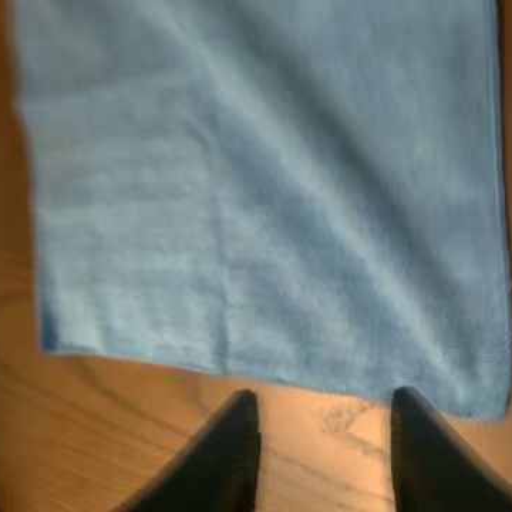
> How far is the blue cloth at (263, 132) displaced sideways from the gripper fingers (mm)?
Close to 29 mm to the left.
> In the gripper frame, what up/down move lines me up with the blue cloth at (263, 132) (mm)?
It's 30 mm up in the gripper's frame.
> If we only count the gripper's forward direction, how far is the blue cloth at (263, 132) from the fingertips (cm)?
16.6 cm ahead.
